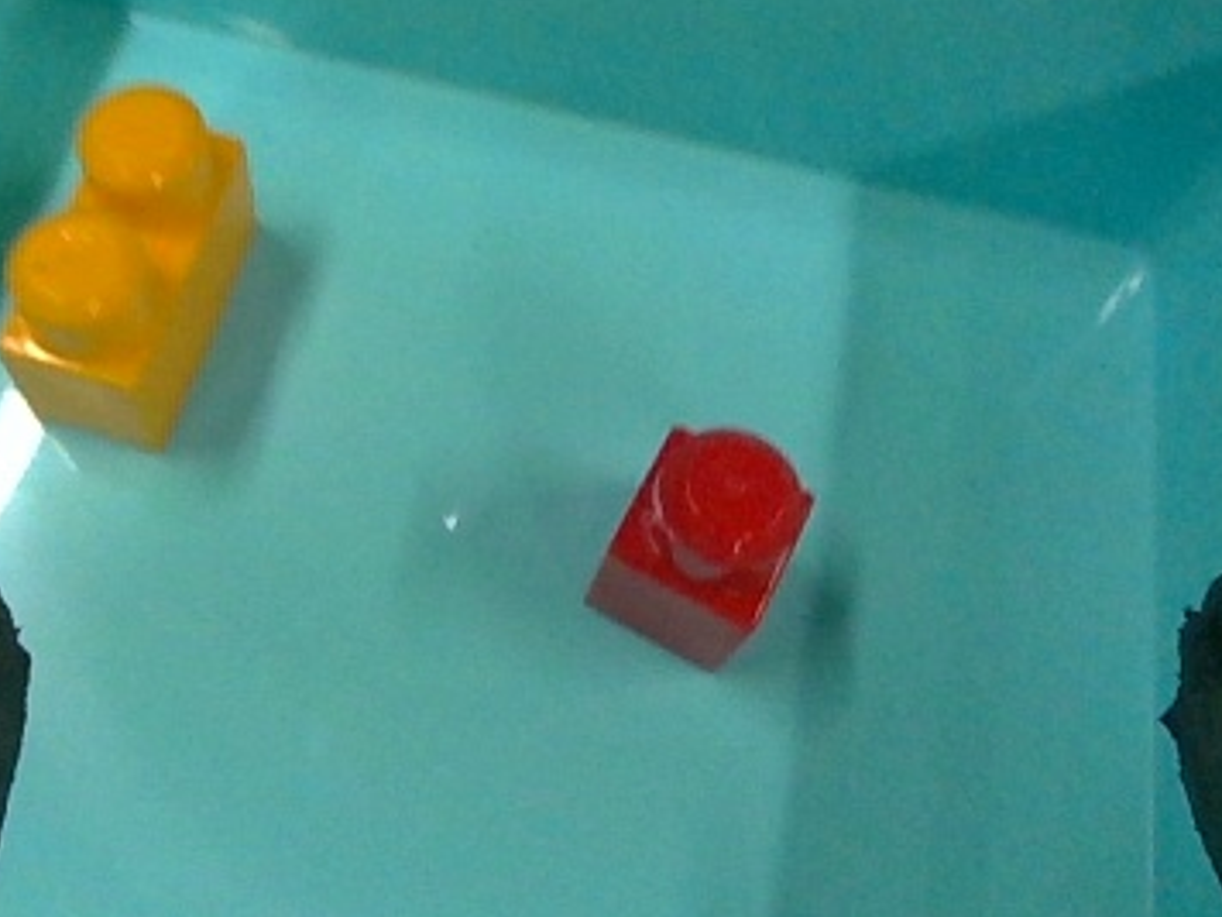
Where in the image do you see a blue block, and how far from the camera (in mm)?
blue block not visible
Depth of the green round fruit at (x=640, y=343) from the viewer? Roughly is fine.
no green round fruit in this image
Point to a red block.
(x=701, y=537)
